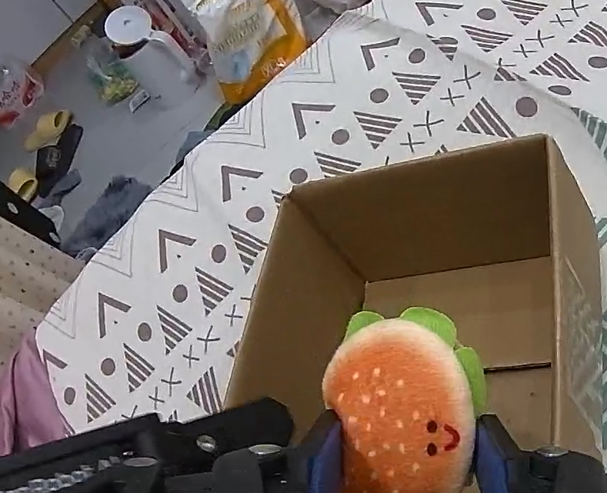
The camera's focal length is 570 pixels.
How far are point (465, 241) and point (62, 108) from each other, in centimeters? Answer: 195.6 centimeters
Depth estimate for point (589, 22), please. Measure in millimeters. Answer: 386 millimeters
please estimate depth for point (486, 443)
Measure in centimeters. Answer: 10.9 centimeters
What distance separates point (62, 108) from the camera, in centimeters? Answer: 192.7 centimeters
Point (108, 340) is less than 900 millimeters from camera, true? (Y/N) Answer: Y
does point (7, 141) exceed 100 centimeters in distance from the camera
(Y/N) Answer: Y
